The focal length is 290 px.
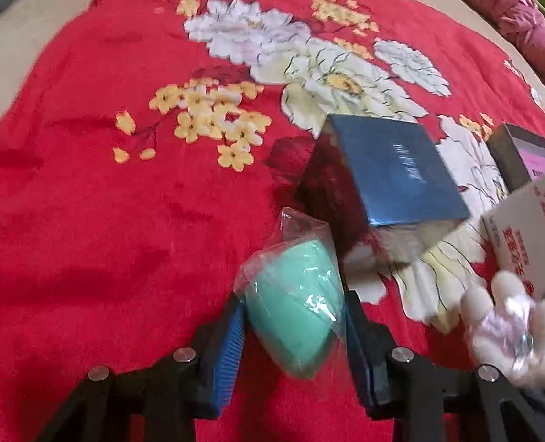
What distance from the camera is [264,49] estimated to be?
26.8 centimetres

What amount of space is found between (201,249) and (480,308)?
0.17m

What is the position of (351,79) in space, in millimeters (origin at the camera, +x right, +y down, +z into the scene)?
(76, -142, 261)

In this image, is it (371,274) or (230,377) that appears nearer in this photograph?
(230,377)

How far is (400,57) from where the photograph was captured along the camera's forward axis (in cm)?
31.1

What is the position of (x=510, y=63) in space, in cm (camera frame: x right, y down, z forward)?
(56.7, -38.9, 45.5)

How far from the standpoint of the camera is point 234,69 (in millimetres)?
251

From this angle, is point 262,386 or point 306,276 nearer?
point 306,276

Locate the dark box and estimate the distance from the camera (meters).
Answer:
(386,181), 0.139 meters

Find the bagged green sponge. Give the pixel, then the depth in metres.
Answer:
(293,308), 0.102 metres

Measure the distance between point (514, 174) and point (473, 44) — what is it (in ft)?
1.21

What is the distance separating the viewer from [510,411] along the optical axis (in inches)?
1.71

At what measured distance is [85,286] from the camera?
138 mm

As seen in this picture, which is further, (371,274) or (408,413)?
(371,274)

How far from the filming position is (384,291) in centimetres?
18.4

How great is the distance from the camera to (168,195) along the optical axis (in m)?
0.18

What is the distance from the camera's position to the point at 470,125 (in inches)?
11.13

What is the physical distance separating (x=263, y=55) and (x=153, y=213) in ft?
0.65

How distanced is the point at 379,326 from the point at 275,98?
19.7 centimetres
